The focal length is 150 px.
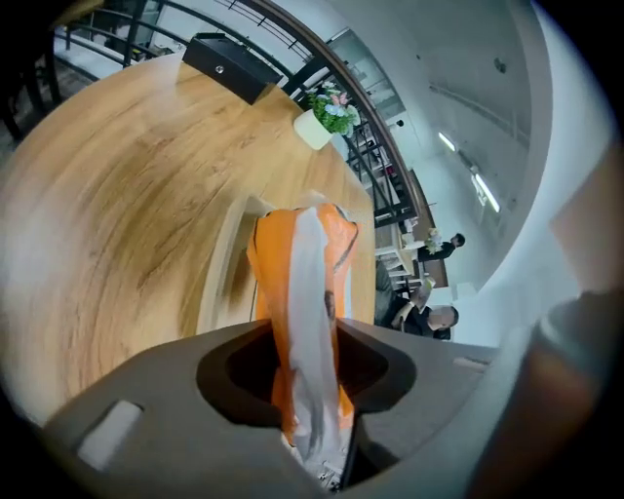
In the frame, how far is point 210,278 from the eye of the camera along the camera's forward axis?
176 millimetres

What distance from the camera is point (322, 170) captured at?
453 millimetres

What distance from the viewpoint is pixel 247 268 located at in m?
0.22

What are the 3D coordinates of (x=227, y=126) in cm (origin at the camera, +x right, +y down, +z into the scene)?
(-16.2, -24.5, 22.6)

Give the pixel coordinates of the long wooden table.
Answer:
[117, 194]

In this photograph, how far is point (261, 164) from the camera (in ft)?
0.91

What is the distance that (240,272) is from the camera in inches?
8.26

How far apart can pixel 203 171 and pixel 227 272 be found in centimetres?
16.4

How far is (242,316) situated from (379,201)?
1.67 metres

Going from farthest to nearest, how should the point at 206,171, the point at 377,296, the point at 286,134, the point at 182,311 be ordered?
the point at 377,296 → the point at 286,134 → the point at 206,171 → the point at 182,311

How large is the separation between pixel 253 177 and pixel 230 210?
3.43 inches

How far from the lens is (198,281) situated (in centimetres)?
16.5

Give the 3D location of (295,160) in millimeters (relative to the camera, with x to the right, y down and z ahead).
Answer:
(-32, -234, 363)

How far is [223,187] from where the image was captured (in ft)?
0.69

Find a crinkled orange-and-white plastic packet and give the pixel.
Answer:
(299, 284)

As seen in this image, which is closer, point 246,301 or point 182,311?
point 182,311

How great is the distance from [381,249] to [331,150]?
113.4 centimetres

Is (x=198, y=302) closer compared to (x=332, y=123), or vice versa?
(x=198, y=302)

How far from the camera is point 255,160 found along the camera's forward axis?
0.27 m

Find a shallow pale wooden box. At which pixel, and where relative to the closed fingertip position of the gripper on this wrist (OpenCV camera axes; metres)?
(220, 261), offset (-0.131, -0.033, 0.082)
